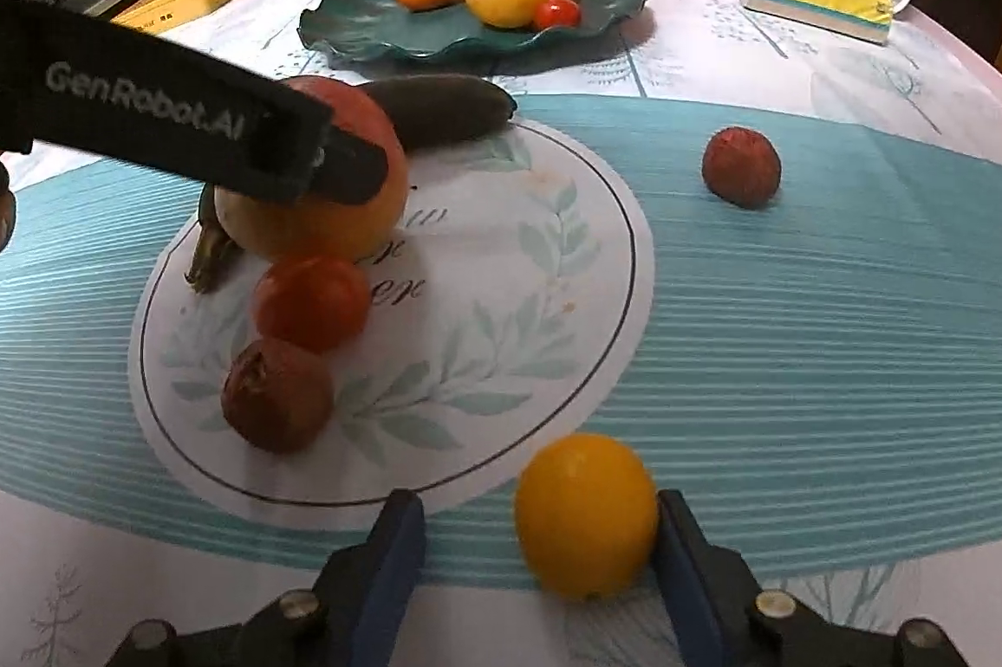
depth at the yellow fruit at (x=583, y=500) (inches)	4.0
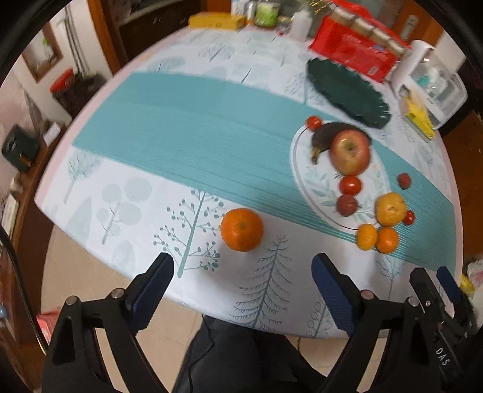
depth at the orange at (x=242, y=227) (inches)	7.3
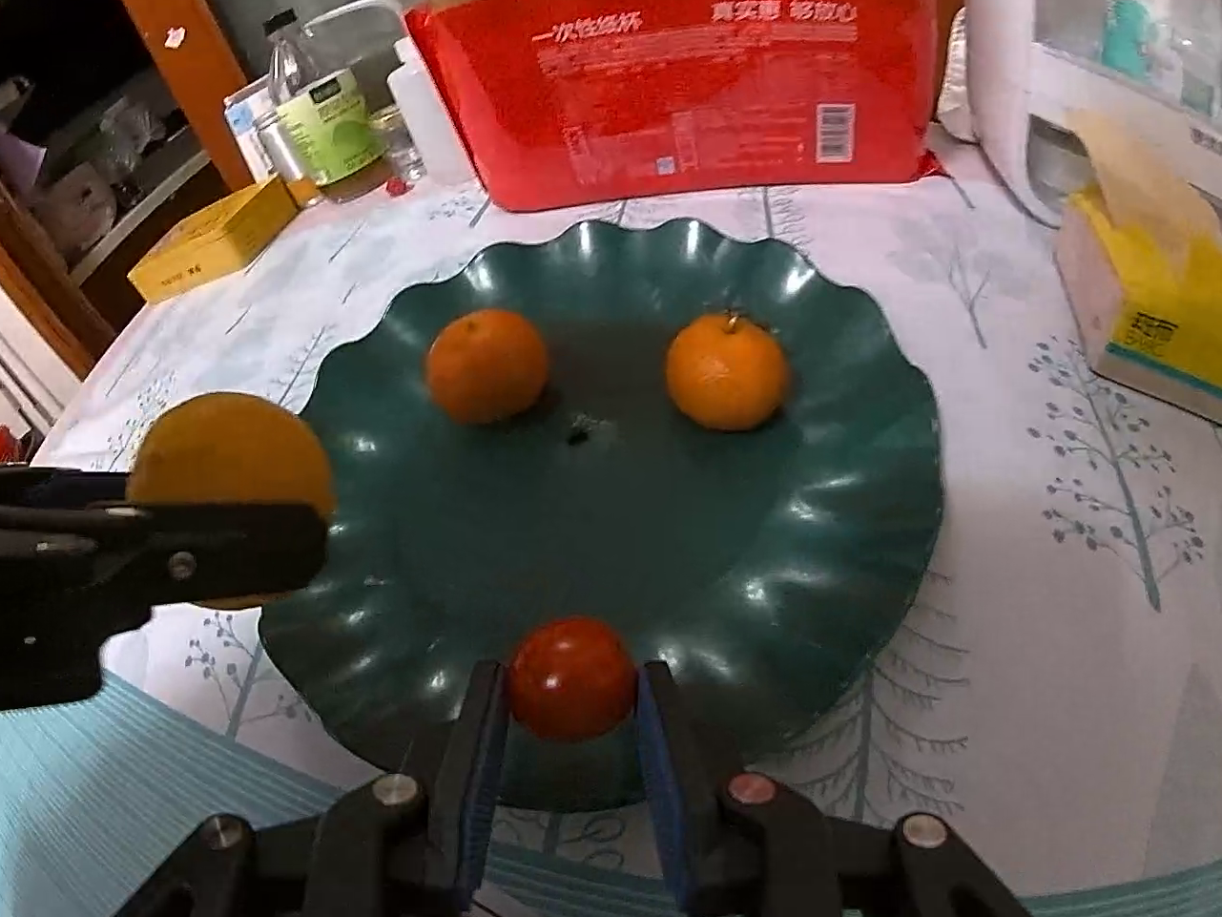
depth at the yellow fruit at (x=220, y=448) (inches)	4.2
